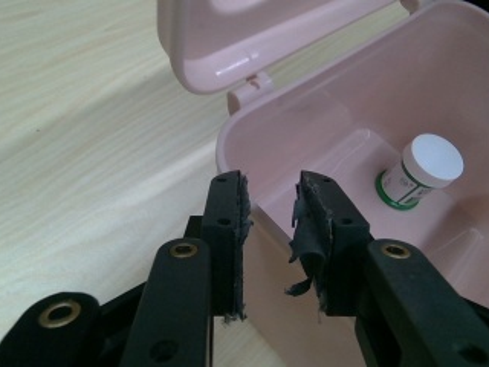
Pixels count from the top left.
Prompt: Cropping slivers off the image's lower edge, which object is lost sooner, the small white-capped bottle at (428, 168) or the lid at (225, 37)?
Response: the small white-capped bottle

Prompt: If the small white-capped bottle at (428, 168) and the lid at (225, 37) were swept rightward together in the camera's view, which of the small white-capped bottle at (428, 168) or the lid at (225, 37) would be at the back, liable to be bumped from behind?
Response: the lid

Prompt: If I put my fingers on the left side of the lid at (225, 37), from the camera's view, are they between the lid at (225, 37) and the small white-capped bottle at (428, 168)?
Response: no

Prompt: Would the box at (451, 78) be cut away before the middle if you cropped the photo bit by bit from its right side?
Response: yes

